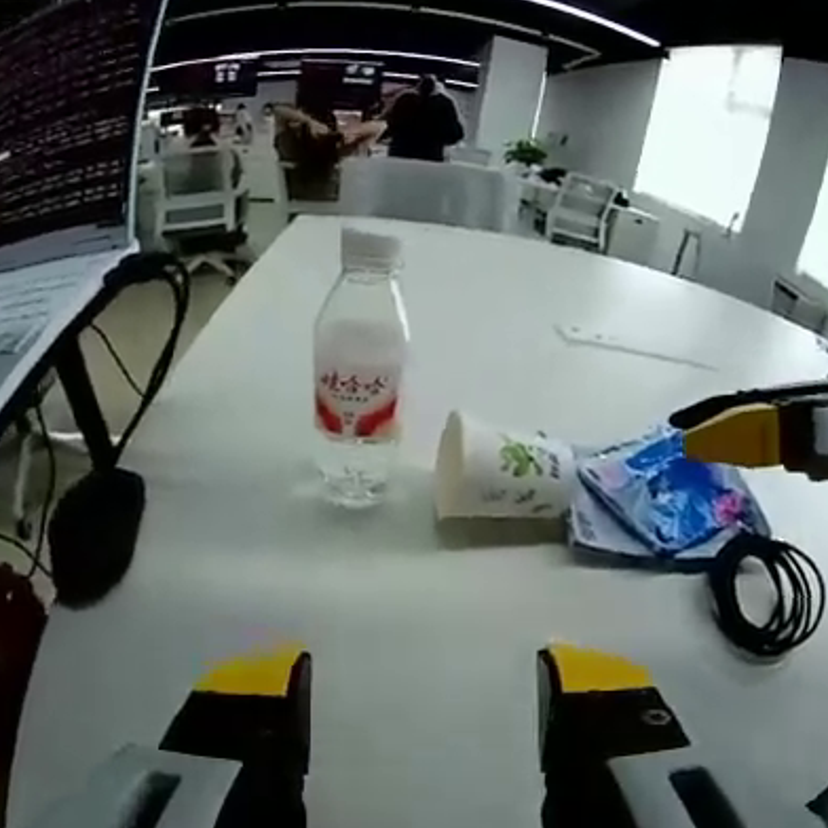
Query: Would turning the camera left reduce the error in centring the black mouse?
[A] no
[B] yes
Result: B
Query: Which half of the photo could be discarded by mistake without losing the black mouse, right or left?
[A] right
[B] left
Result: A
Query: Would a depth camera at this viewpoint give the blue packet @ (676, 503) a greater depth reading than the bottle @ (362, 320)?
[A] no
[B] yes
Result: B
Query: Suppose a lens blur is added that grows stronger with distance from the camera. Which of the bottle @ (362, 320) or the blue packet @ (676, 503) would be more blurred?
[A] the bottle
[B] the blue packet
Result: B
Query: When the cup and the bottle @ (362, 320) are slid together sideways, which edge of the cup makes contact, left or right?
[A] left
[B] right
Result: A
